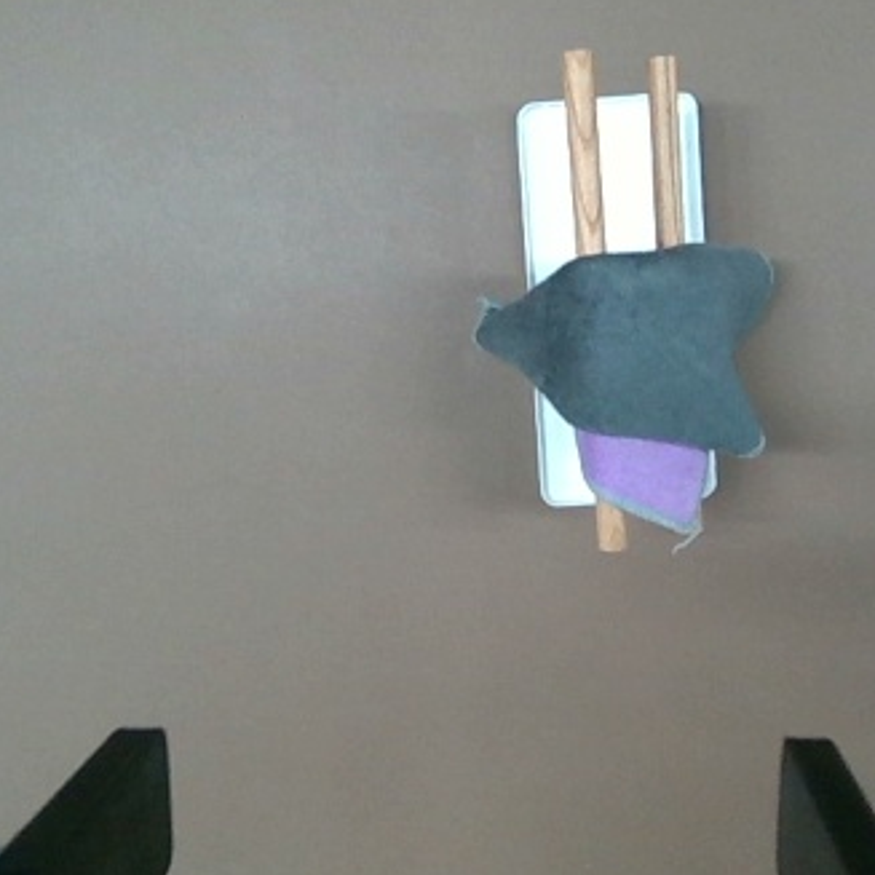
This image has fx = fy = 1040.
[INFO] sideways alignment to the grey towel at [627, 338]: 4.9 centimetres right.
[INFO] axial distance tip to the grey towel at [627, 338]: 33.1 centimetres.
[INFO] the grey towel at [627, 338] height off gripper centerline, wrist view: 6.5 centimetres up.
